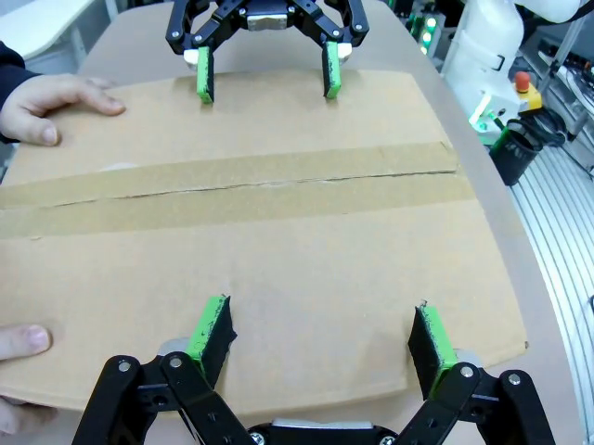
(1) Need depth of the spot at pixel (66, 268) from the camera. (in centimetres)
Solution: ~16.2 cm
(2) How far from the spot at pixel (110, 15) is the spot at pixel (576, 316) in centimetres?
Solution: ~185.6 cm
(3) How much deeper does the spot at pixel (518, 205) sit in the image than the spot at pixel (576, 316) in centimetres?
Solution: ~11.3 cm
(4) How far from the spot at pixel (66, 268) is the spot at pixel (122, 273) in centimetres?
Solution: ~4.0 cm
